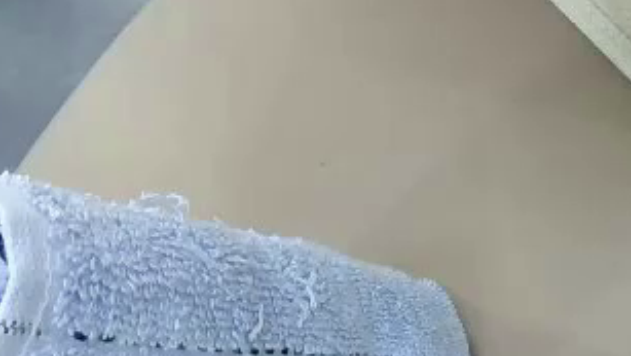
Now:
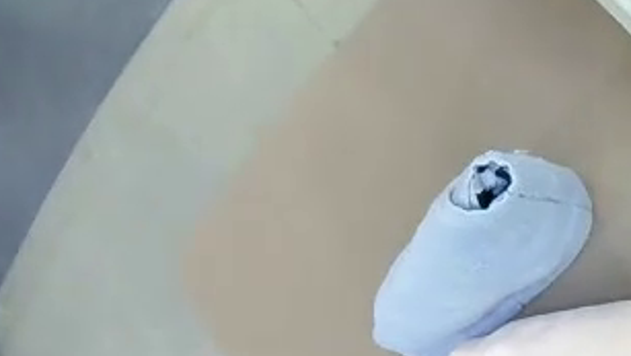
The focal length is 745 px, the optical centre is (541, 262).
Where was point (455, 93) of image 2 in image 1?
[252, 131]
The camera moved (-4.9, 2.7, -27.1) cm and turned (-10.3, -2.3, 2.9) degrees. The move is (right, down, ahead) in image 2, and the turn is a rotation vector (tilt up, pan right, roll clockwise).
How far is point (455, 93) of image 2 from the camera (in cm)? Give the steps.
In image 1: (252, 131)
Lens distortion: too large to triangulate
Depth ≈ 55.7 cm
